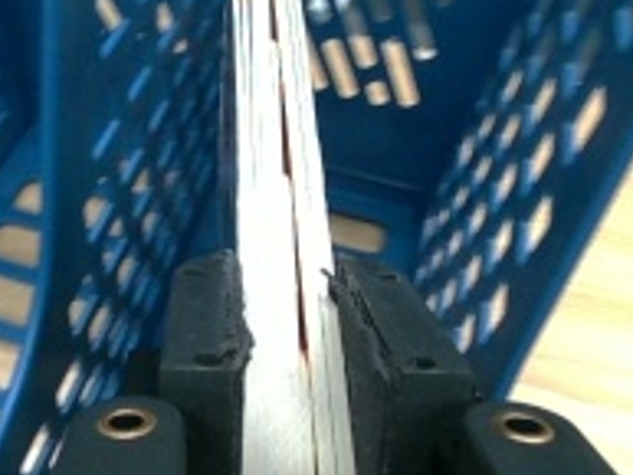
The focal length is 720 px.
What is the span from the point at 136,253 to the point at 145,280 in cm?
2.2

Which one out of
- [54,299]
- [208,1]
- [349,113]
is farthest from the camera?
[349,113]

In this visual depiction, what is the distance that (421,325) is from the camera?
0.089m

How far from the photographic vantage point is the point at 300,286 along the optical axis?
0.112m

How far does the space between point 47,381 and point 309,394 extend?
0.219 feet

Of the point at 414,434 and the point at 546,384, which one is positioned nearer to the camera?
the point at 414,434

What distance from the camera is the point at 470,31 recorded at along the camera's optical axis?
227 millimetres

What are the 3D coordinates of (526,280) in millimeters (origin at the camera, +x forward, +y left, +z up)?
(126, -35, -7)

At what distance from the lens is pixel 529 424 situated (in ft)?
0.250

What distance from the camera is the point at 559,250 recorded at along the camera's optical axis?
4.51 inches

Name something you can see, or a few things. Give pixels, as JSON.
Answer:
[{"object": "thin book", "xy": [277, 145]}]

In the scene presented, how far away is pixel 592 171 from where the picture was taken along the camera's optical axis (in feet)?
0.366

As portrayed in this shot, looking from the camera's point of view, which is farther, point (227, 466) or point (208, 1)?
point (208, 1)

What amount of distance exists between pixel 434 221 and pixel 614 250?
9.0 cm

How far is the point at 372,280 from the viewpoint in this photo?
10.3 cm

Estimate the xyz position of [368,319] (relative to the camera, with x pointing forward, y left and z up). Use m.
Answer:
(0.092, -0.006, -0.010)

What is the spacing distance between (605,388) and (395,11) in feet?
0.479

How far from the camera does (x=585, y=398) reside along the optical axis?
253mm
